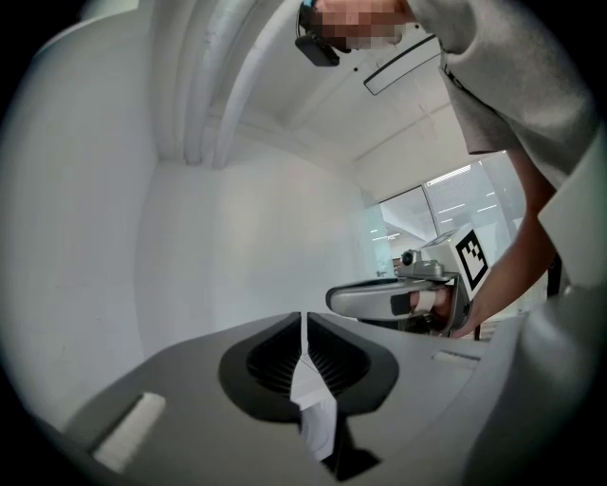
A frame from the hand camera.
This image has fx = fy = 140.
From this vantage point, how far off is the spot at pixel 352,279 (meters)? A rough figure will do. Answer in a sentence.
Measured from the camera, the spot at pixel 352,279 is 1.5 m away.
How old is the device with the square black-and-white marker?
I can't tell the device's age from the photo.
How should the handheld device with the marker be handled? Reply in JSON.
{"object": "handheld device with marker", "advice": ["hold it by its grip", "keep the marker clean and uncovered", "avoid knocking the camera"]}
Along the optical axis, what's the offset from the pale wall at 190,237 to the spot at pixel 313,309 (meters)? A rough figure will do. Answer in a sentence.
The front-to-back separation from the pale wall at 190,237 back to the spot at pixel 313,309 is 0.4 m.
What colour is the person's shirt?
The person's shirt is grey.
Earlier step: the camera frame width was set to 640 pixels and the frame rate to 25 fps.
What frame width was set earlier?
The frame width was set to 640 pixels.
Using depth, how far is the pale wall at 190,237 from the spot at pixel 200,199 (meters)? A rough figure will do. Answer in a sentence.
The Euclidean distance from the pale wall at 190,237 to the spot at pixel 200,199 measures 0.3 m.
